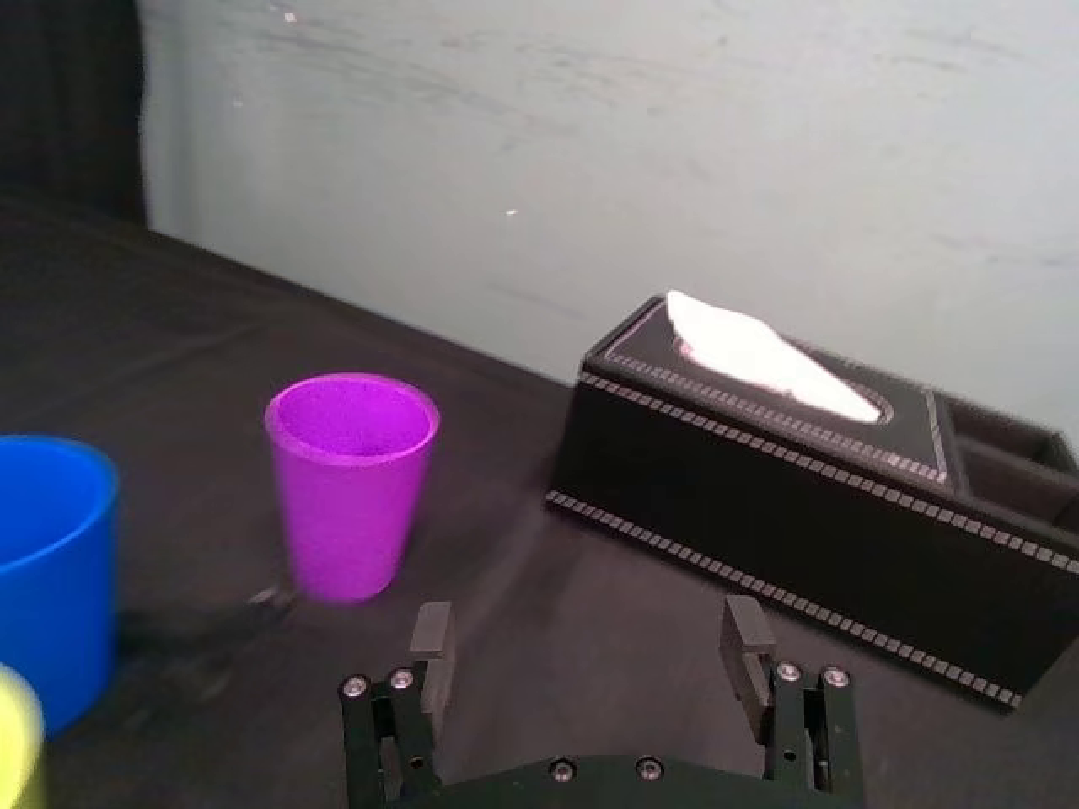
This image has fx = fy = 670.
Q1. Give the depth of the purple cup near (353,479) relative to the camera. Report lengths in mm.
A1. ~238 millimetres

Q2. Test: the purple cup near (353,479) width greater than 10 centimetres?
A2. no

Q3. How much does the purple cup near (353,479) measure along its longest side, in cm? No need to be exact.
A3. ~10 centimetres

